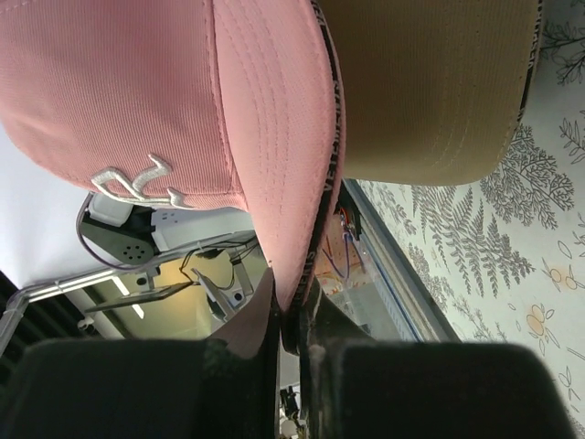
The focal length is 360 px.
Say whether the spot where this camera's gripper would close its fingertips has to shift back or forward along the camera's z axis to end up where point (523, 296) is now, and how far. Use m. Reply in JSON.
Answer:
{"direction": "forward", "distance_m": 0.061}

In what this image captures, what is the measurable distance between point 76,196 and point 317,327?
3.282 ft

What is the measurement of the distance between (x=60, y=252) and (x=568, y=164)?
3.772 ft

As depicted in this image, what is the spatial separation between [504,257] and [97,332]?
364.8 cm

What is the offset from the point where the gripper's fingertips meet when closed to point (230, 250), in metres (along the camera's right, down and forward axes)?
(-0.198, 0.062, 0.950)

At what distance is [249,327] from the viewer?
81 millimetres

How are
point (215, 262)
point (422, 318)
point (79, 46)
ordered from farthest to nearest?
1. point (215, 262)
2. point (422, 318)
3. point (79, 46)

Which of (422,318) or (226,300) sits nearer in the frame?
(422,318)

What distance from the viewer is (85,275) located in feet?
3.38

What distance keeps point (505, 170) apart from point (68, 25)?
0.694ft

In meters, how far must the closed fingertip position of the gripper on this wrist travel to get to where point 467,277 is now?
0.18

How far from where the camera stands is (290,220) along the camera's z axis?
0.10 metres

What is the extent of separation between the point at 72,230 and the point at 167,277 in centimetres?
29.6

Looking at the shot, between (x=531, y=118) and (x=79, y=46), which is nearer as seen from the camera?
(x=79, y=46)

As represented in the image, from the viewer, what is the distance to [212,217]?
24.20 inches

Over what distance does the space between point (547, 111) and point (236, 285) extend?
3.520 feet

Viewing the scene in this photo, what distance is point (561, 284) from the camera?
6.91 inches

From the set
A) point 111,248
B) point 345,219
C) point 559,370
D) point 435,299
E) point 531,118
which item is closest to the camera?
point 531,118

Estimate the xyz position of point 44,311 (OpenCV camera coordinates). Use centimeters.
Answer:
(-183.7, 64.0, 258.5)

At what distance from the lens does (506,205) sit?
7.91 inches

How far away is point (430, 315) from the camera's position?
1.279 feet

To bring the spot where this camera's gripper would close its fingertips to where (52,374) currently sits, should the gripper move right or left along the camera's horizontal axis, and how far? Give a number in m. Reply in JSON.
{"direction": "left", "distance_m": 0.022}

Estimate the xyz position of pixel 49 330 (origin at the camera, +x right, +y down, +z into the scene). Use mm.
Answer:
(-1786, 776, 2569)

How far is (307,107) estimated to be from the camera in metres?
0.08

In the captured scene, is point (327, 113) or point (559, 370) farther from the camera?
point (559, 370)

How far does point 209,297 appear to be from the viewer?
3.286 ft

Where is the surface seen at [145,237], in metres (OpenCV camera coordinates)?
(-0.248, 0.022, 0.590)
